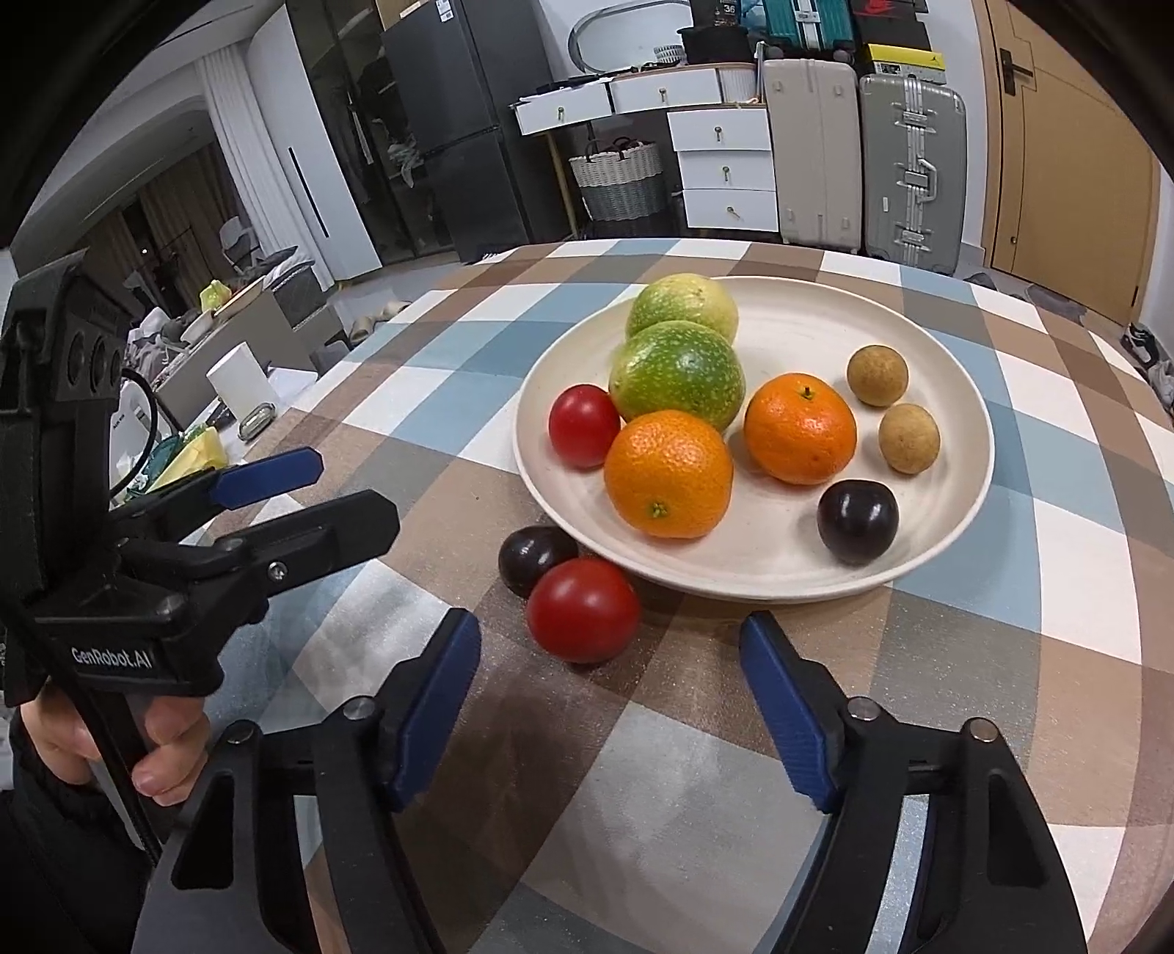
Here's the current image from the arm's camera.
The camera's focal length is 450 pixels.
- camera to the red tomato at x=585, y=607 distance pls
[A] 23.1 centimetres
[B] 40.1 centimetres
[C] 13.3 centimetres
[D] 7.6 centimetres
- [C] 13.3 centimetres
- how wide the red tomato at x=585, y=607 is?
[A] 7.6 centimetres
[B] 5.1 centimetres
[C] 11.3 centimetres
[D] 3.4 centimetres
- [D] 3.4 centimetres
